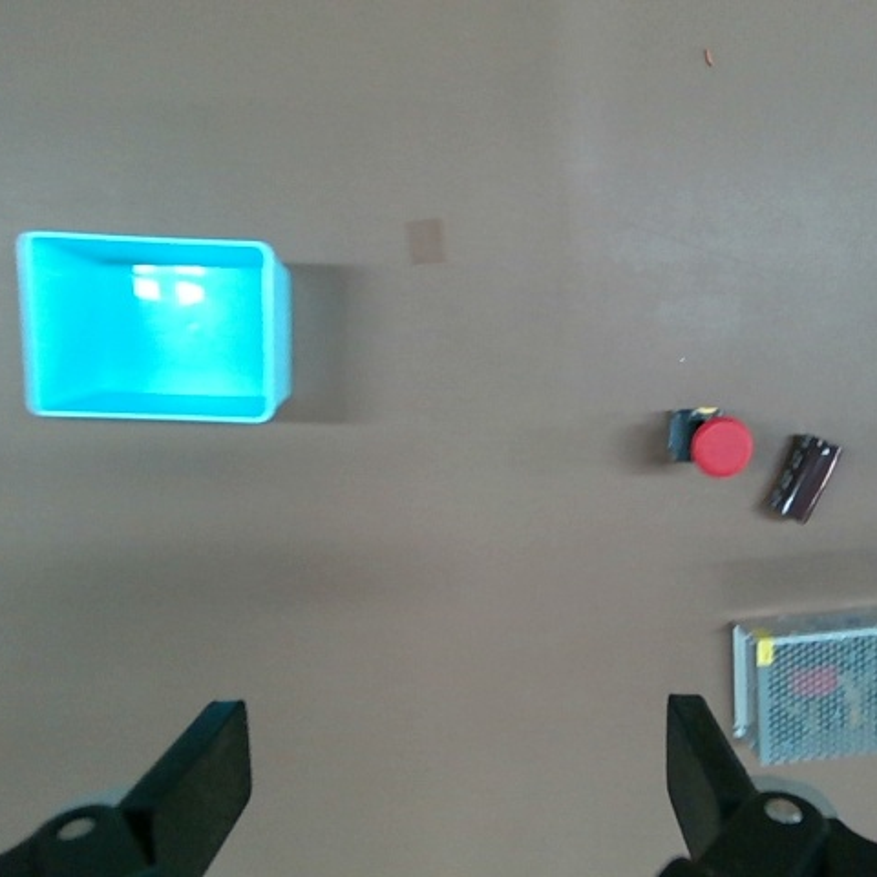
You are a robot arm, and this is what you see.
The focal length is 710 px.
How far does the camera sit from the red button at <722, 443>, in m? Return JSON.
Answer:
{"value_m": 0.444}
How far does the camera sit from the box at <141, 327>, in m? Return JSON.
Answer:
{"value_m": 0.489}
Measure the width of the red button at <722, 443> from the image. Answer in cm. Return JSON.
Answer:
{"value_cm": 3.9}
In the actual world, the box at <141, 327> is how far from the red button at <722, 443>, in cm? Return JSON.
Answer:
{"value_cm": 39.9}
